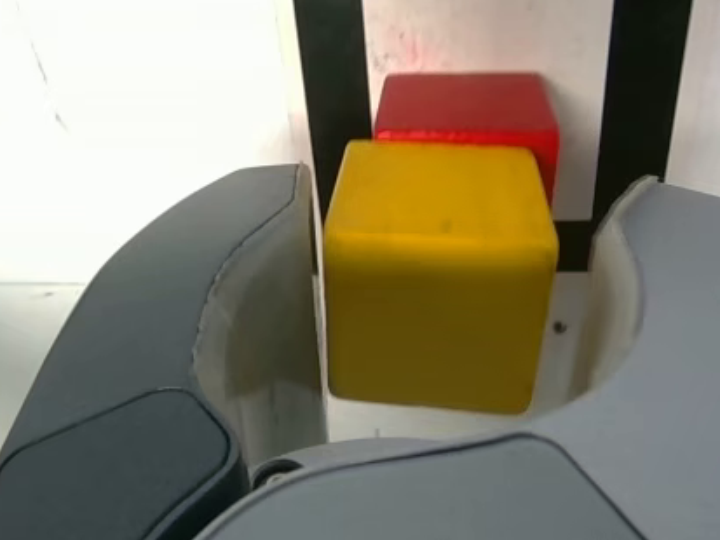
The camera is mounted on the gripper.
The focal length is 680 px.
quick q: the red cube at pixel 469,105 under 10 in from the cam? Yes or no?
Yes.
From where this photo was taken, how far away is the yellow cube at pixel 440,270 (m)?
0.118 m.
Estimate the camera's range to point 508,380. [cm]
12.7 cm.
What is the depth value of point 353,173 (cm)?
13.7 cm.
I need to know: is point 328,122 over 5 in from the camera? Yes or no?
Yes.
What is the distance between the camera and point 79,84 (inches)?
7.6 in.
